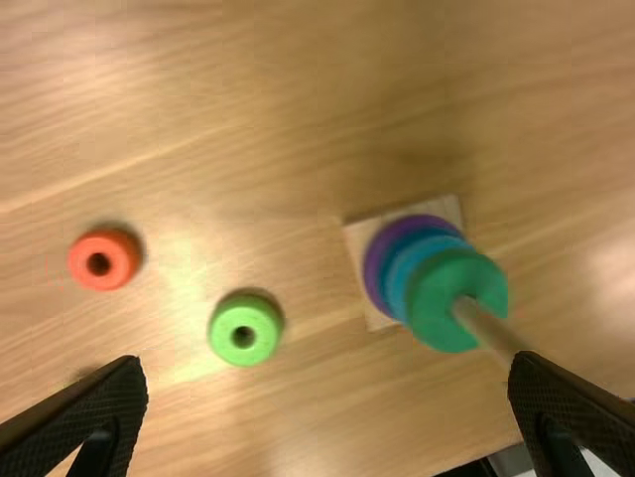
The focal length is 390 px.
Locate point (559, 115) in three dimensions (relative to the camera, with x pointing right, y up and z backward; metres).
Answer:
(0.179, 0.091, -0.290)

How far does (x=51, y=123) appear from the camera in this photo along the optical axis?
0.253 meters

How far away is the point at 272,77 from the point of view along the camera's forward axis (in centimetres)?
26.1

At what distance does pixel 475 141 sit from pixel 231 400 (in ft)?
0.912

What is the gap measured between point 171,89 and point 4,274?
177 mm

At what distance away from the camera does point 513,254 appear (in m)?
0.311

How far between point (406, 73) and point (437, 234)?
0.119m

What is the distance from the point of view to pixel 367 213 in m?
0.291

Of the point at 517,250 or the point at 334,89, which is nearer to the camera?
the point at 334,89

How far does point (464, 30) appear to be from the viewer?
26.8cm

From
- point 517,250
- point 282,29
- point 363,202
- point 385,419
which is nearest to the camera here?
point 282,29

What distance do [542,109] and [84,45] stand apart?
0.320 metres

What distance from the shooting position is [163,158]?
0.266 meters

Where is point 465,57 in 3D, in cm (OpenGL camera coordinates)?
(10.2, 12.7, -27.3)

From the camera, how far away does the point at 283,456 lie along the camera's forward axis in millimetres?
330

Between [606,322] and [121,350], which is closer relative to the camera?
[121,350]

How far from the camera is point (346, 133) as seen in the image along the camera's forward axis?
27.6 cm

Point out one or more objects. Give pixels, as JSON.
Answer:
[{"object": "purple ring", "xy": [375, 257]}]
